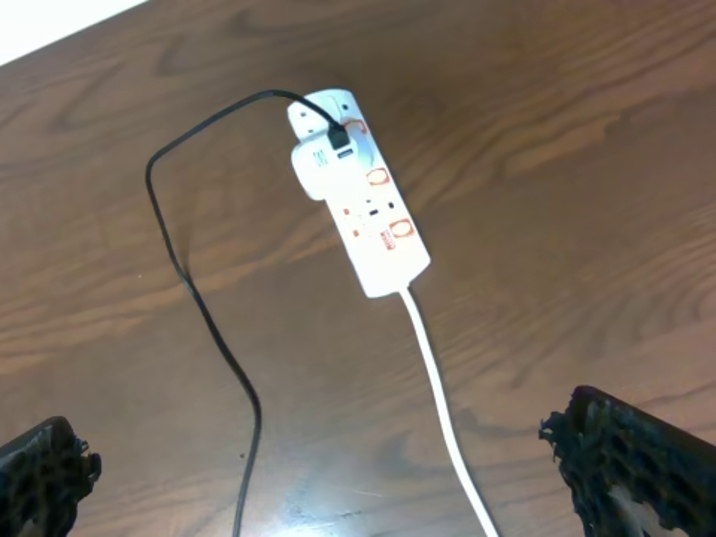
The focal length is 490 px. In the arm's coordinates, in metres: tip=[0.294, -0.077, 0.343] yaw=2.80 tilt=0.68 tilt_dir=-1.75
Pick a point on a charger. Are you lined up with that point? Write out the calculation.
Charger: pixel (211, 322)
Spot straight below the gripper: (356, 398)
Offset right in the picture ~ -0.138 m
Offset up in the picture ~ 0.070 m
Picture right, in the arm's axes = (cos(yaw), sin(yaw)) = (cos(2.80), sin(2.80)) = (-0.942, 0.335)
Picture up, in the arm's axes = (-sin(yaw), cos(yaw)) = (-0.335, -0.942)
Move = offset right * picture right + offset up * picture up = -0.138 * (-0.942, 0.335) + 0.070 * (-0.335, -0.942) = (0.107, -0.112) m
Goal = tip + move = (0.294, -0.077) + (0.107, -0.112) = (0.401, -0.189) m
Distance to move = sqrt(0.107**2 + (-0.112)**2) = 0.155 m
Lined up (within 0.02 m)? 0.155 >= 0.02, so no
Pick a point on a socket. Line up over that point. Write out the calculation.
Socket: pixel (363, 209)
Spot straight below the gripper: (356, 398)
Offset right in the picture ~ 0.010 m
Offset up in the picture ~ 0.167 m
Picture right, in the arm's axes = (cos(yaw), sin(yaw)) = (cos(2.80), sin(2.80)) = (-0.942, 0.335)
Picture up, in the arm's axes = (-sin(yaw), cos(yaw)) = (-0.335, -0.942)
Move = offset right * picture right + offset up * picture up = 0.010 * (-0.942, 0.335) + 0.167 * (-0.335, -0.942) = (-0.065, -0.154) m
Goal = tip + move = (0.294, -0.077) + (-0.065, -0.154) = (0.229, -0.231) m
Distance to move = sqrt((-0.065)**2 + (-0.154)**2) = 0.167 m
Lined up to begin with (within 0.02 m)? 0.167 >= 0.02, so no
